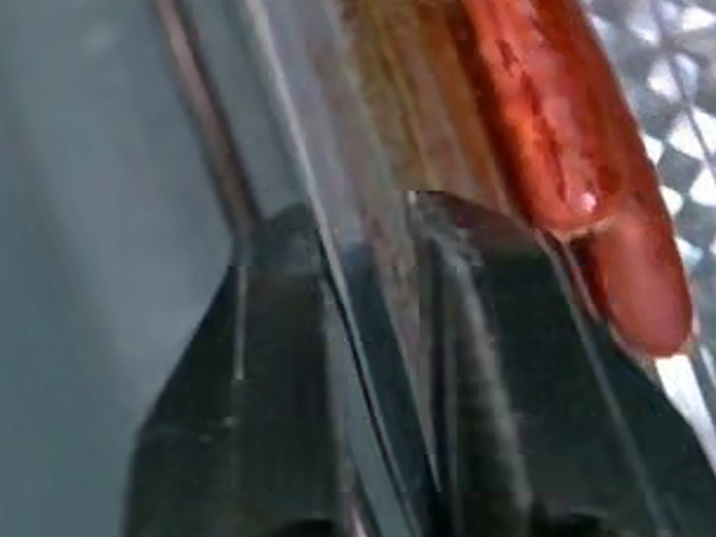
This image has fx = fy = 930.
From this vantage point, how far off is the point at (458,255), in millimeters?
75 millimetres or so.

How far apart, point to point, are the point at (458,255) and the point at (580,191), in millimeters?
~75 millimetres

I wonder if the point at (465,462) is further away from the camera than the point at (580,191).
no

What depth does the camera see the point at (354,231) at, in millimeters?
88 millimetres or so.

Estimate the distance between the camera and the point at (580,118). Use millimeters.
143 millimetres from the camera.

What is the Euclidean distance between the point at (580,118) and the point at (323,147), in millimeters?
It's about 62 millimetres.

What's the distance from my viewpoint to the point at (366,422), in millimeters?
Looks like 78 millimetres.

